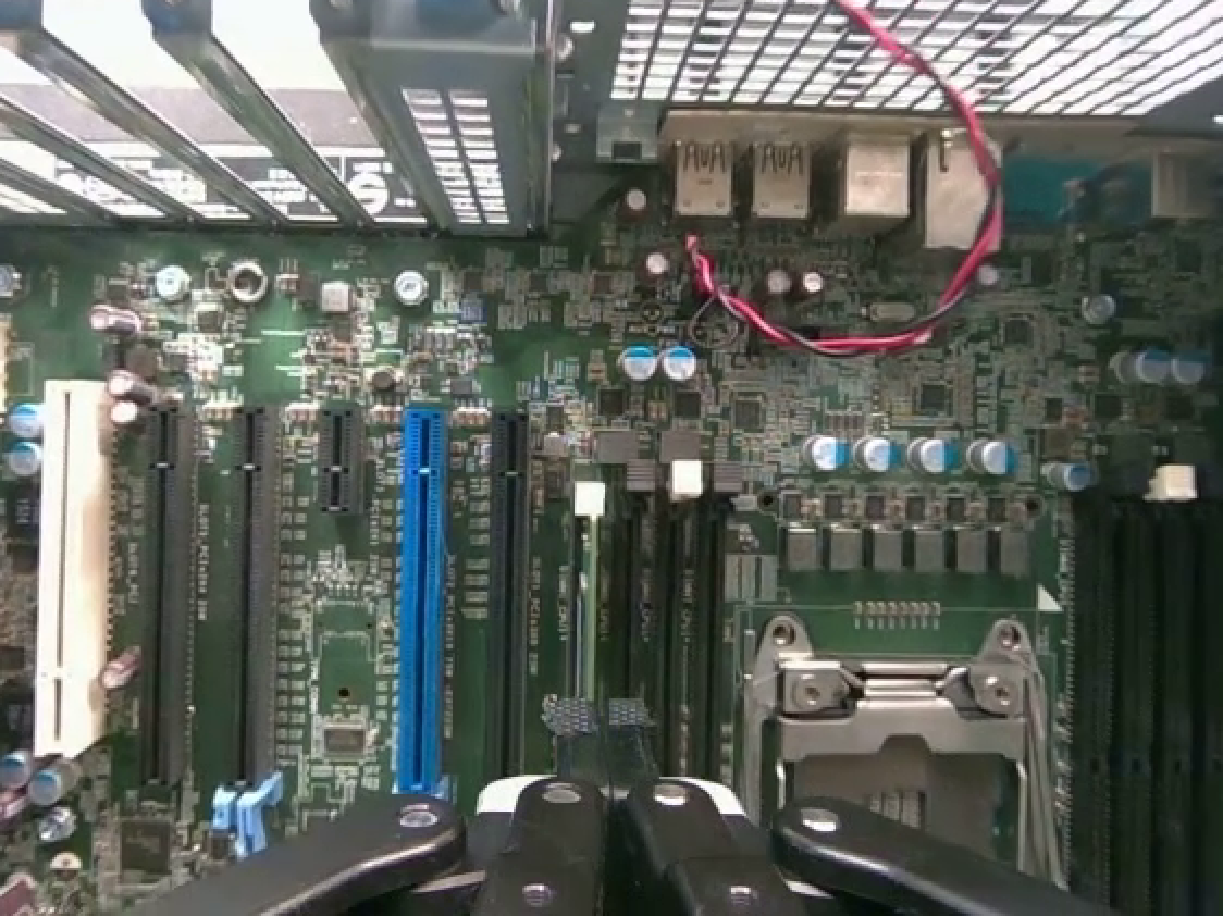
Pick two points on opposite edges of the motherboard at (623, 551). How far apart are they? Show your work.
True size ≈ 28.8 cm
Endpoints: (4, 571), (1167, 534)
Apparent size = √((1167 - 4)² + (571 - 534)²) = 1164 px
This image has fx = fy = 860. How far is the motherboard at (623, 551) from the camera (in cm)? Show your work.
Depth = focal length · true size / apparent size = 860 · 28.8 / 1164 = 21.3 cm
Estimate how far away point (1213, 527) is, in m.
0.210
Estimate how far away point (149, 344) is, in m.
0.210
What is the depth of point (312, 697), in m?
0.209
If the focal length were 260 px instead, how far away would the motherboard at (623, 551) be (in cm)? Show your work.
Depth = focal length · true size / apparent size = 260 · 28.8 / 1164 = 6.4 cm
